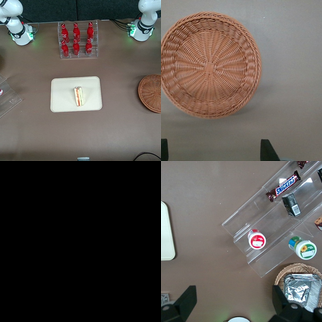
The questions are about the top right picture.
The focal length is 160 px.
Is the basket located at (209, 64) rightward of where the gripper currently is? No.
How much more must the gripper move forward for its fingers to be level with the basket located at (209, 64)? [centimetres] 33 centimetres.
